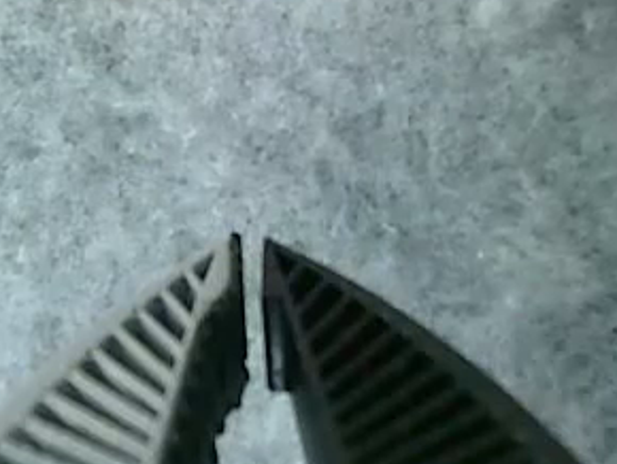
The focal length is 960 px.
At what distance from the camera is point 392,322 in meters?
0.11

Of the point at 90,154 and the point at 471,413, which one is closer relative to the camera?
the point at 471,413

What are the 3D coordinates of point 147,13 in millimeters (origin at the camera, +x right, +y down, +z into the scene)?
(-26, -35, 152)

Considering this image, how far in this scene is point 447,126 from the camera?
0.14 metres

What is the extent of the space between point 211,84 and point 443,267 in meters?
0.05

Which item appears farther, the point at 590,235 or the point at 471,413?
the point at 590,235

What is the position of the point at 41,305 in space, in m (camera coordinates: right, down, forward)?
(-0.044, 0.012, 0.160)

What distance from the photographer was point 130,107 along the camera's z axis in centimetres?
15.3

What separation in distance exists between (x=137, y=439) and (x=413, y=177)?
6.0cm

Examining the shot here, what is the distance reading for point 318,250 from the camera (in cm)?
14.6

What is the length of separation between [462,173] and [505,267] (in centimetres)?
1.5

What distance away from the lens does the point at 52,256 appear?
0.523 ft

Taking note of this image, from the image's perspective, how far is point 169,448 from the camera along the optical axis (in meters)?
0.10

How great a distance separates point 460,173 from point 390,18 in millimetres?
25

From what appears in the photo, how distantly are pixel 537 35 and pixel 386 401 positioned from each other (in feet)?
0.20

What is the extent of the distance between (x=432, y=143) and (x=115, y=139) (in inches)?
2.03

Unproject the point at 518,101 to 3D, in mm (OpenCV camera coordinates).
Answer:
(30, -19, 135)

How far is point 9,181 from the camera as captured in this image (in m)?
0.16

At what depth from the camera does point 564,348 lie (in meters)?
0.14

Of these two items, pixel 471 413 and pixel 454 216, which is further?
pixel 454 216

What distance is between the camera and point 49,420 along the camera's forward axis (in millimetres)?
102
